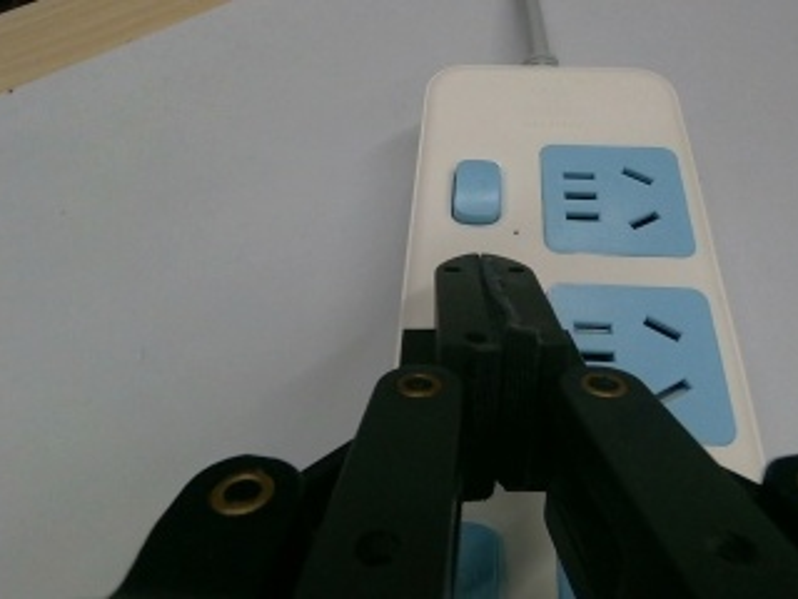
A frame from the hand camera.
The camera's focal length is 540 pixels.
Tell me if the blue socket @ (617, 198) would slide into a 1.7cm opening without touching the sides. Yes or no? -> No
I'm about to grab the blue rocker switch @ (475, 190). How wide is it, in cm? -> 1.1cm
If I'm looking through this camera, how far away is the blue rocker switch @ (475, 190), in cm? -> 13.0cm
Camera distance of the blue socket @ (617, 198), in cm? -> 13.0cm
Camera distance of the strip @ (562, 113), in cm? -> 14.6cm
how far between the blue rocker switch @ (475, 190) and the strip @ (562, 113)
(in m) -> 0.038m
